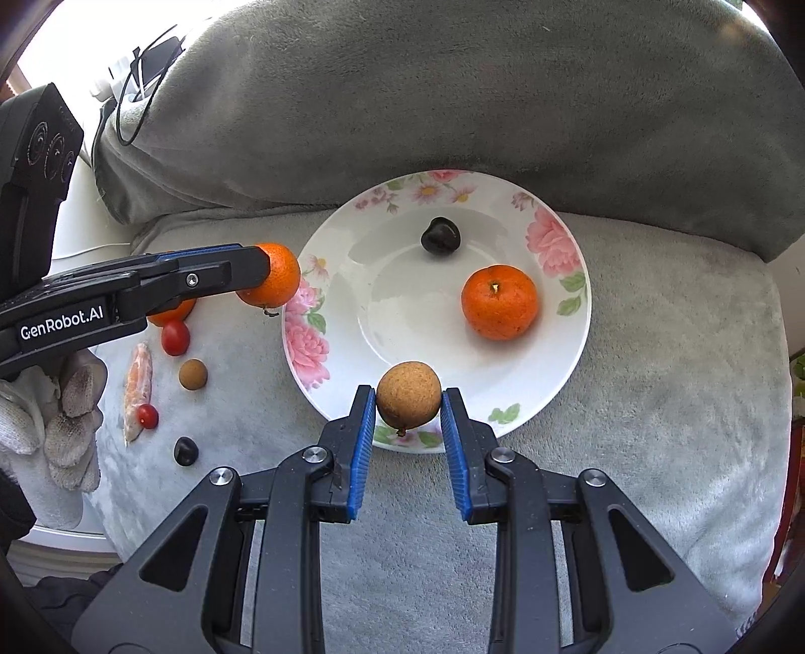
### Tell me how wide the dark cherry is. Measure in centimeters.
around 2.3 cm

### How wide should I open the fingers to get around the brown longan in centimeters?
around 2.7 cm

### How far is the brown longan from where the picture was taken in centimeters?
around 11.1 cm

### Is the mandarin nearer to the camera than the dark cherry, or the other way round?
the mandarin

